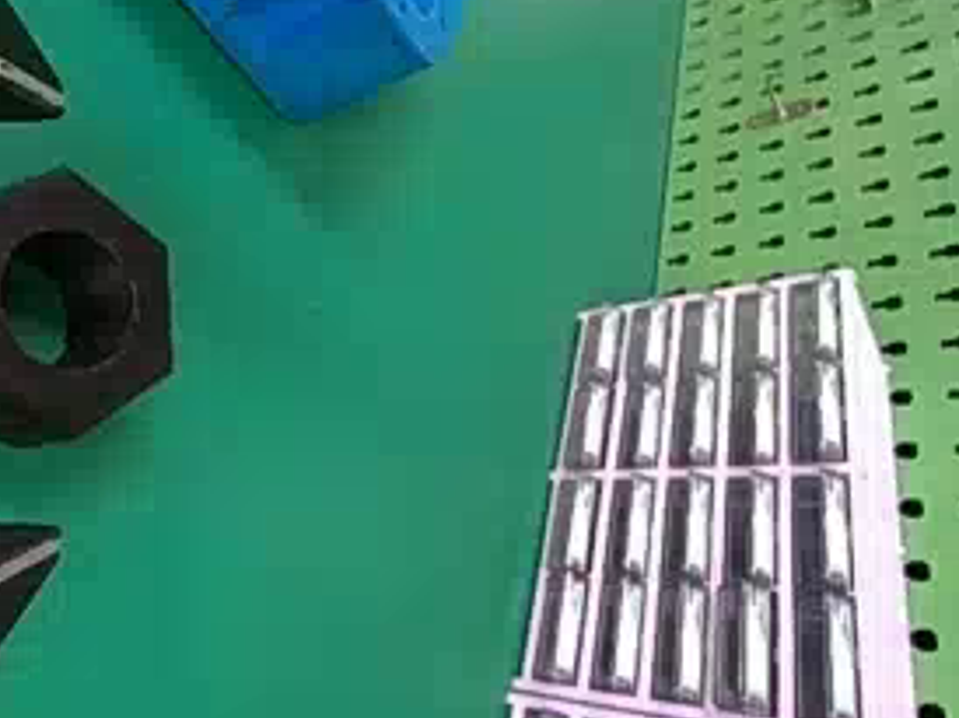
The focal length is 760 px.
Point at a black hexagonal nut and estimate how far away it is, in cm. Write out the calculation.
Position in the image: (43, 225)
Endpoints: (28, 180), (28, 443)
Span in the image = 443 - 180 = 263 px
True span ≈ 9.1 cm
Distance = focal length × true span / span in the image = 760 × 9.1 / 263 = 26.3 cm
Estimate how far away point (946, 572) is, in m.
0.547
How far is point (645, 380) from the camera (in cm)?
60.7
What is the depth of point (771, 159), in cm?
87.1
